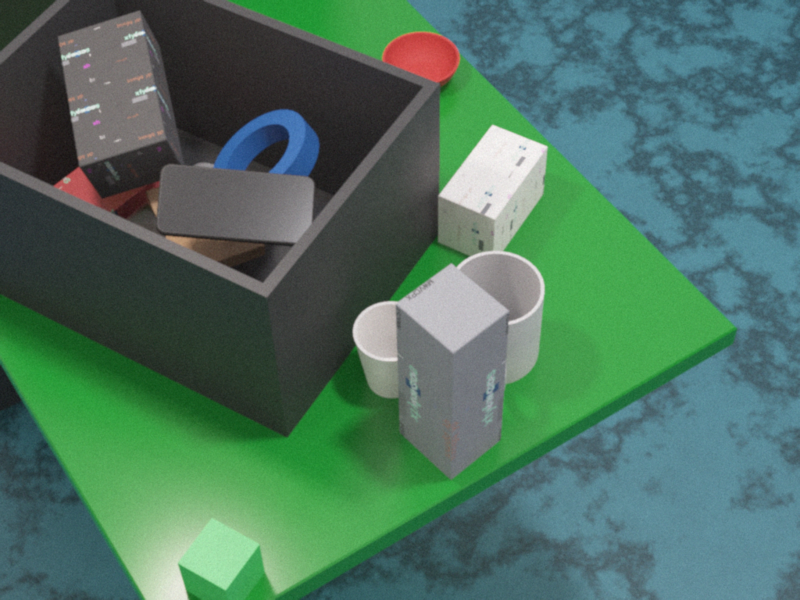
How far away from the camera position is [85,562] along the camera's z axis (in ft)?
6.667

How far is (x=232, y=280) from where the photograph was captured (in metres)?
1.235

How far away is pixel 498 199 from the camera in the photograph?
148.1 cm

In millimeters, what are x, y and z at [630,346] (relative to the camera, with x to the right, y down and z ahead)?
(233, 47, 1456)

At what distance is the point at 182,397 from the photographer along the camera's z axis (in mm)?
1428

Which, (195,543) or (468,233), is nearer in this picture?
(195,543)

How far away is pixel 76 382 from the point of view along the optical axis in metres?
1.441

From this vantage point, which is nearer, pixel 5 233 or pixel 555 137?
pixel 5 233

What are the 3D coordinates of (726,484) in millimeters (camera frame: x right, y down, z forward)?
(474, 268, 2091)

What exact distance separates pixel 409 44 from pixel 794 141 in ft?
3.446

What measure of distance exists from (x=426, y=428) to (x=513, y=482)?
0.789 m

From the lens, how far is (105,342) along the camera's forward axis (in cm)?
146.1

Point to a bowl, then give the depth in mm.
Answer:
(424, 55), 1715 mm

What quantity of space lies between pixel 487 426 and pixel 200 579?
30.0 cm

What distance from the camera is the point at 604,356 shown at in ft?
4.753

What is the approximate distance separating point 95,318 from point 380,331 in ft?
0.930

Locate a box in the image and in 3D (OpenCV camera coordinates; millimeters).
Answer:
[119,104], at (-270, -188, 1387)

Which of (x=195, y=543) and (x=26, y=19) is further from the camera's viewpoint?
(x=26, y=19)

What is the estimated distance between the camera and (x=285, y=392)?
134.5 cm
